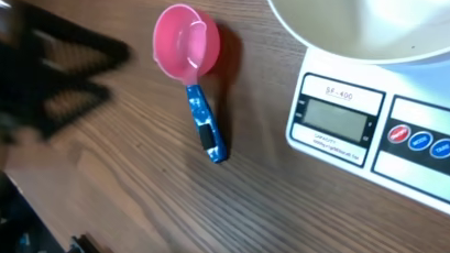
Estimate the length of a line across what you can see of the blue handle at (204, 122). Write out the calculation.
Actual span ≈ 8.2 cm
Edges: (191, 86), (219, 161)
Span in pixels = √((219 − 191)² + (161 − 86)²) = 80 px
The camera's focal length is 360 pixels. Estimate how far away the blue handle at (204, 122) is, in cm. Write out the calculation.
Distance = focal length × actual span ÷ span in pixels = 360 × 8.2 ÷ 80 = 36.9 cm
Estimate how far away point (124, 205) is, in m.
0.475
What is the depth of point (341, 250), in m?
0.278
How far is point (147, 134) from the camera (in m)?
0.448
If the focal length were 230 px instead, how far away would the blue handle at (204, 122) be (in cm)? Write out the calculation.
Distance = focal length × actual span ÷ span in pixels = 230 × 8.2 ÷ 80 = 23.6 cm
